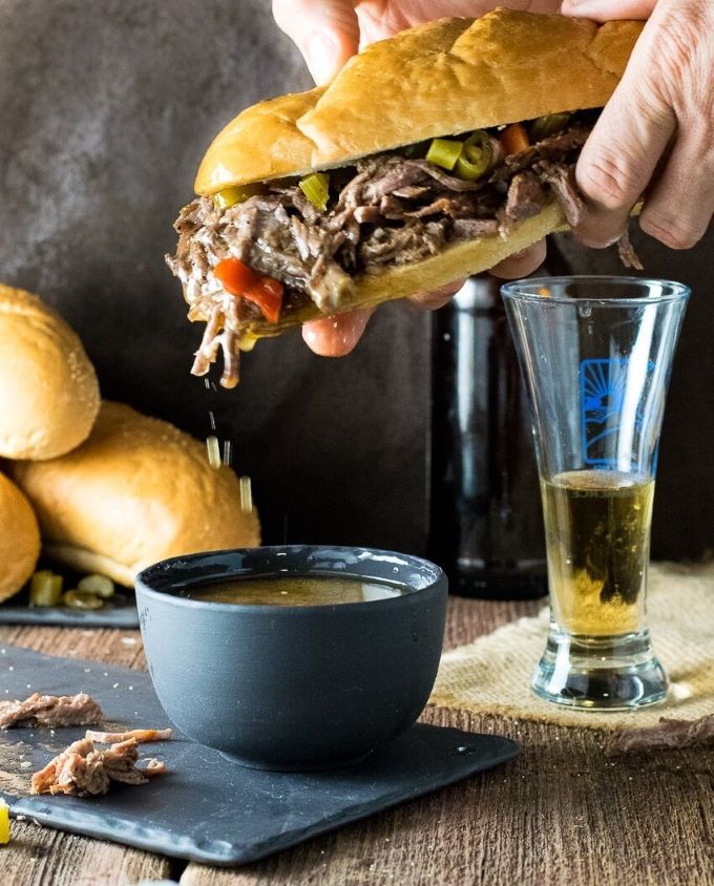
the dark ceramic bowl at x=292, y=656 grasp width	9.8 centimeters
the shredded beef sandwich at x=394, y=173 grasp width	8.5 centimeters
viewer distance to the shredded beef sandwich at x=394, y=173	75.6 centimeters
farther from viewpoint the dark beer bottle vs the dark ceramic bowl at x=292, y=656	the dark beer bottle
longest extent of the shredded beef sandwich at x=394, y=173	19.1 centimeters
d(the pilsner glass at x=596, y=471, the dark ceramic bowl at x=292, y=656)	18.1 centimeters
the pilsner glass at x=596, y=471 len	16.9 centimeters
